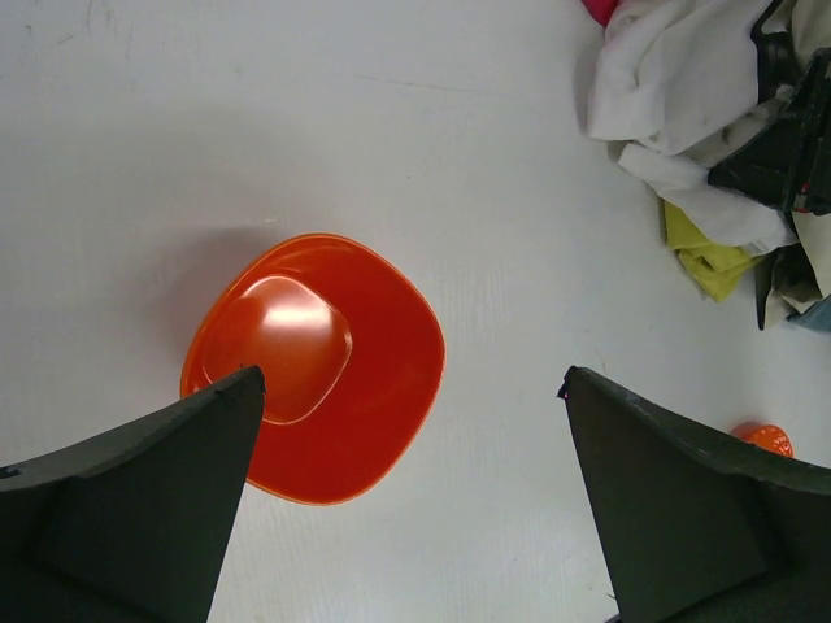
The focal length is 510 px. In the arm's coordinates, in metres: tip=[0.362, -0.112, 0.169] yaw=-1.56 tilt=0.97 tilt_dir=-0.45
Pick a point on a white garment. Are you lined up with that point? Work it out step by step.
White garment: at (677, 78)
Where the gripper would land, going straight down: (267, 338)
Offset right in the image ≈ 0.301 m
Offset up in the image ≈ 0.189 m
Image right, in the arm's axes = (cos(yaw), sin(yaw)) = (cos(-1.56), sin(-1.56)) = (0.011, -1.000)
Image up, in the arm's axes = (-sin(yaw), cos(yaw)) = (1.000, 0.011)
Move = offset right × image right + offset up × image up = 0.301 × (0.011, -1.000) + 0.189 × (1.000, 0.011) = (0.192, -0.299) m
Target = tip + move = (0.362, -0.112) + (0.192, -0.299) = (0.554, -0.411) m
Length of the move = √(0.192² + (-0.299)²) = 0.355 m
Lined up (within 0.02 m)? 0.355 ≥ 0.02, so no
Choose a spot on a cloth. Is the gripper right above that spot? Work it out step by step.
Cloth: at (717, 266)
Where the gripper would land, going straight down: (267, 338)
Offset right in the image ≈ 0.391 m
Offset up in the image ≈ 0.048 m
Image right, in the arm's axes = (cos(yaw), sin(yaw)) = (cos(-1.56), sin(-1.56)) = (0.011, -1.000)
Image up, in the arm's axes = (-sin(yaw), cos(yaw)) = (1.000, 0.011)
Move = offset right × image right + offset up × image up = 0.391 × (0.011, -1.000) + 0.048 × (1.000, 0.011) = (0.052, -0.390) m
Target = tip + move = (0.362, -0.112) + (0.052, -0.390) = (0.414, -0.502) m
Length of the move = √(0.052² + (-0.390)²) = 0.393 m
Lined up (within 0.02 m)? 0.393 ≥ 0.02, so no
